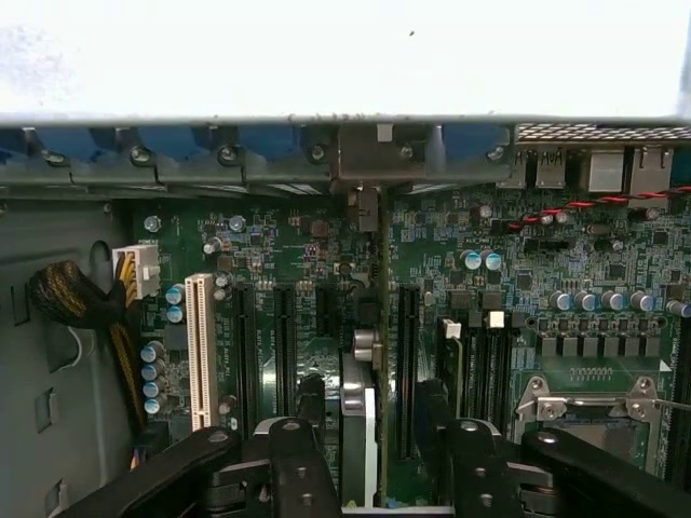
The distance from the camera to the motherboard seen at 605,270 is 8 in.
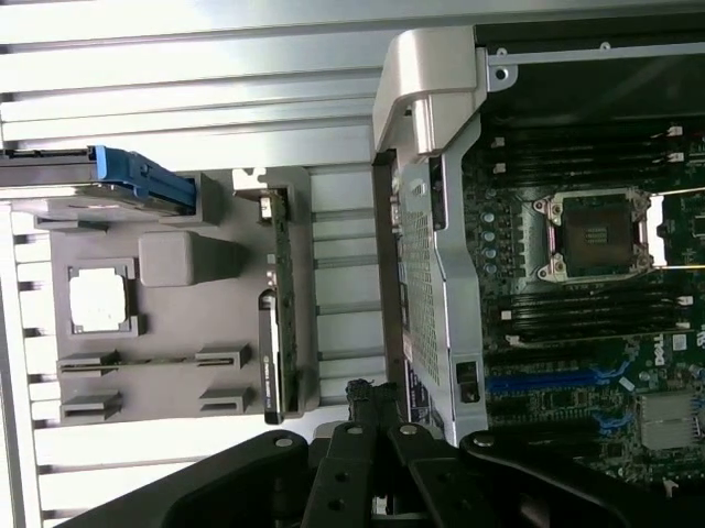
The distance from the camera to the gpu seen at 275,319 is 11 in.
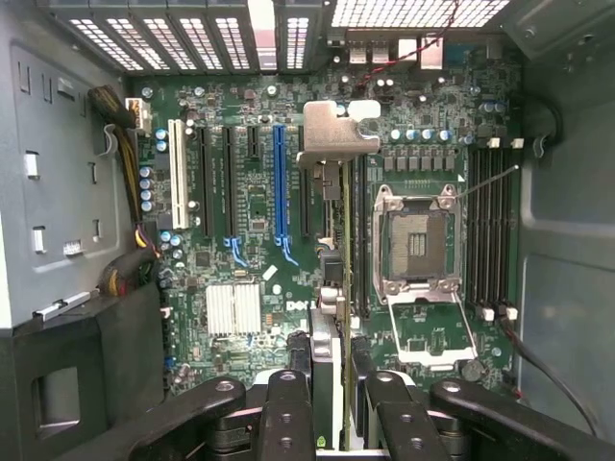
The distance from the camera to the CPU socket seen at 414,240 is 13 in.
